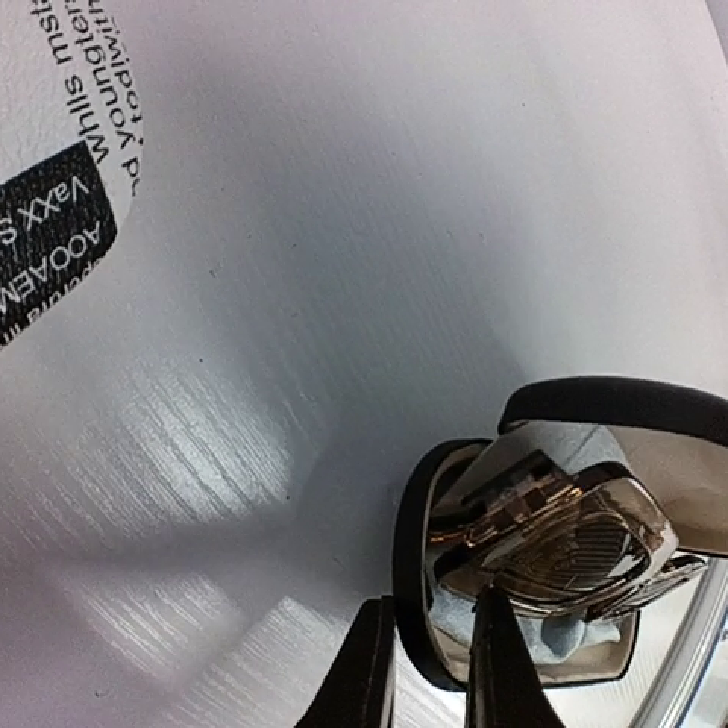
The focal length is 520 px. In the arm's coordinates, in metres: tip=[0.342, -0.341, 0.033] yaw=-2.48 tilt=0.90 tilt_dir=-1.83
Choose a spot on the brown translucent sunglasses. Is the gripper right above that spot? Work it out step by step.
Brown translucent sunglasses: pixel (549, 548)
Where the gripper would land: (339, 588)
Error right in the picture ≈ 0.030 m
Error up in the picture ≈ 0.011 m
Picture right, in the arm's axes = (cos(yaw), sin(yaw)) = (cos(-2.48), sin(-2.48)) = (-0.789, -0.614)
Picture up, in the arm's axes = (-sin(yaw), cos(yaw)) = (0.614, -0.789)
Move = error right * picture right + error up * picture up = 0.030 * (-0.789, -0.614) + 0.011 * (0.614, -0.789) = (-0.017, -0.027) m
Target = tip + move = (0.342, -0.341) + (-0.017, -0.027) = (0.325, -0.368) m
Length of the move = sqrt((-0.017)^2 + (-0.027)^2) = 0.032 m
Lined up (within 0.02 m)? 0.032 >= 0.02, so no
